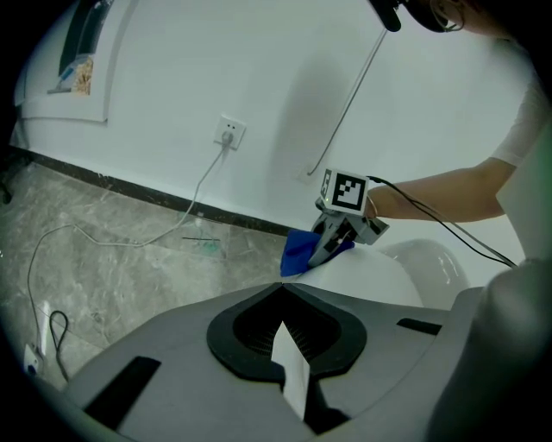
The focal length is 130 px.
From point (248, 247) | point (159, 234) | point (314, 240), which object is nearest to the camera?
point (314, 240)

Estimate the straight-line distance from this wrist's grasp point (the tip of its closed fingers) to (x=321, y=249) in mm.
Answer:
146

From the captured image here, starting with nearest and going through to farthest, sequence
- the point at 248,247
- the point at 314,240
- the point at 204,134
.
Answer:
the point at 314,240 → the point at 204,134 → the point at 248,247

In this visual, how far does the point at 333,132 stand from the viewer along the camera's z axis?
41.7cm

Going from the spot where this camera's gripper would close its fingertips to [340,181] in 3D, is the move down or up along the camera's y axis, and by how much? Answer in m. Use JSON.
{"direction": "up", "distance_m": 0.114}

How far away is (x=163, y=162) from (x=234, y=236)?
457 mm

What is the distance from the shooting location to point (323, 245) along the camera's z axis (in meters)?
0.234

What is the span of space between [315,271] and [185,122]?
0.578m

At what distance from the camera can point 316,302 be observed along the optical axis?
74 mm

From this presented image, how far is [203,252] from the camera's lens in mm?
508

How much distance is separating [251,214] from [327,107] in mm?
560

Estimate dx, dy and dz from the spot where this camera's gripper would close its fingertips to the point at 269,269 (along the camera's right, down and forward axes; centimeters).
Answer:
(-5.0, 19.3, 51.1)

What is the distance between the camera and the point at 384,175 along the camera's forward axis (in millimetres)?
593

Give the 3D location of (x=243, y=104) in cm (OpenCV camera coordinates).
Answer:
(-10.7, -36.0, 32.1)

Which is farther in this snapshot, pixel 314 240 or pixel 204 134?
pixel 204 134

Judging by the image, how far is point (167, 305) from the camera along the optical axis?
0.316 m

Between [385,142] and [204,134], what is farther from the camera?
[385,142]

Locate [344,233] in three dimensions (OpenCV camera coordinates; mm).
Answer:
(125, 25, 229)

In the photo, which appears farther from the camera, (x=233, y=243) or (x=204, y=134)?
(x=233, y=243)

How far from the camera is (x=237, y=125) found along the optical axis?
1.200 ft

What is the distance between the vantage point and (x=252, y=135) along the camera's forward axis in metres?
0.398

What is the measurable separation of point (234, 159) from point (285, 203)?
31.5cm

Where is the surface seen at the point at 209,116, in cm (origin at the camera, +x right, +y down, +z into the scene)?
(-22.2, -33.6, 32.5)

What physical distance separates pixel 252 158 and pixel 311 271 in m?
0.429

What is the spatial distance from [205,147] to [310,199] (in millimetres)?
516

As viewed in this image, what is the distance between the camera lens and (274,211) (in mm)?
664

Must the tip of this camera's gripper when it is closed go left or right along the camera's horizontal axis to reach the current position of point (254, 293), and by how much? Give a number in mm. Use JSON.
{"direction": "left", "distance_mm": 25}
